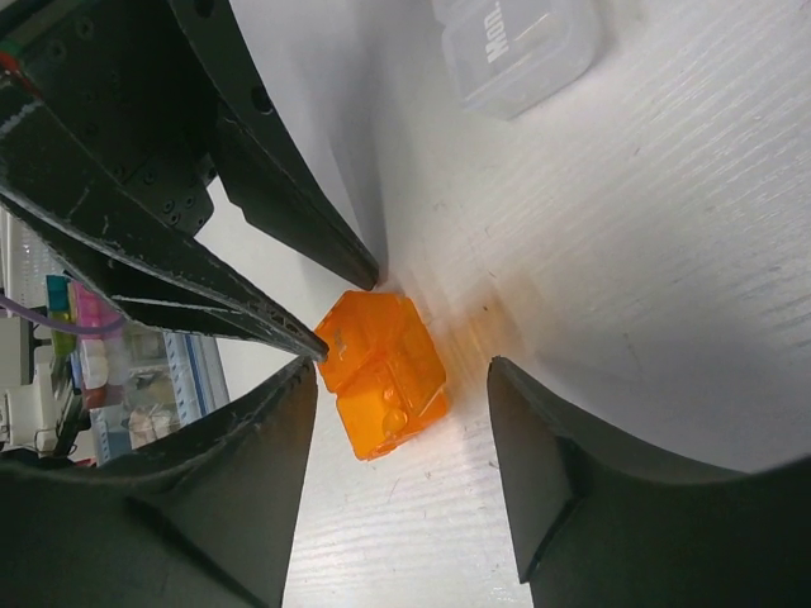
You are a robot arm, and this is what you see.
The small orange container seen at (384, 370) is how far from the camera?
Its depth is about 17.7 cm.

What side-to-side motion aligns the claw with the small orange container seen at (384, 370)?
From here, 0.7 cm to the left.

